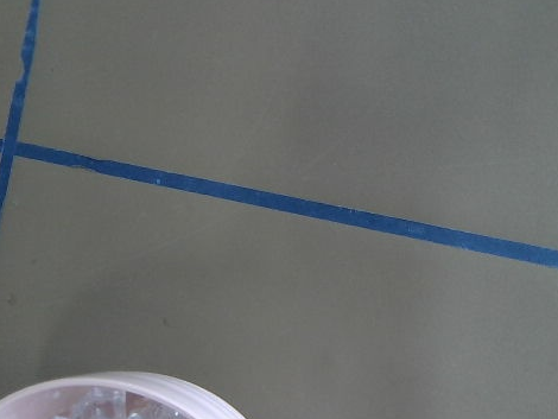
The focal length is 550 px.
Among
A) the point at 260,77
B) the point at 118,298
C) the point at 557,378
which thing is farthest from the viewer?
the point at 118,298

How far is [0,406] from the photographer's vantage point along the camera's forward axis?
28.2 cm

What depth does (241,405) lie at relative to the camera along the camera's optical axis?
35.2 centimetres

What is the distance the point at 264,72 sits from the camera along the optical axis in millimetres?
347

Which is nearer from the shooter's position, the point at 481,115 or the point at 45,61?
the point at 481,115

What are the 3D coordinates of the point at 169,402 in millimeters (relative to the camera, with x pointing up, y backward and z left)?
(-90, -262, 51)

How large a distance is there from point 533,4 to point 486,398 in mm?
232

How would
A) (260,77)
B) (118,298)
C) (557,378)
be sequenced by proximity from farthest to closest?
(118,298) → (260,77) → (557,378)

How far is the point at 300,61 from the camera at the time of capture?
341mm

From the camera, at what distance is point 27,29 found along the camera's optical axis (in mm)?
389

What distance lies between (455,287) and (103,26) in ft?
0.932

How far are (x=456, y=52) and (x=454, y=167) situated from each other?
69mm

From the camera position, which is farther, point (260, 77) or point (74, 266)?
point (74, 266)

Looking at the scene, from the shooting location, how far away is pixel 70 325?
382mm

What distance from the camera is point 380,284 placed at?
0.330m

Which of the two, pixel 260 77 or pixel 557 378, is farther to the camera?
pixel 260 77

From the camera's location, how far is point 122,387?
0.880ft

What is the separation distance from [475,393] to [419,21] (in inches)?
8.78

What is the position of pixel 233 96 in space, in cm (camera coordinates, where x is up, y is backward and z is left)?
(7.2, -35.2, 2.9)

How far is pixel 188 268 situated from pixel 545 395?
8.97 inches

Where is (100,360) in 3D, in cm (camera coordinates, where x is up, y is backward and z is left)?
(-9.9, -37.6, 11.7)

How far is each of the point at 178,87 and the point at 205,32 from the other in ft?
0.130

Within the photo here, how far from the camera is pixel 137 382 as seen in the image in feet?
0.900
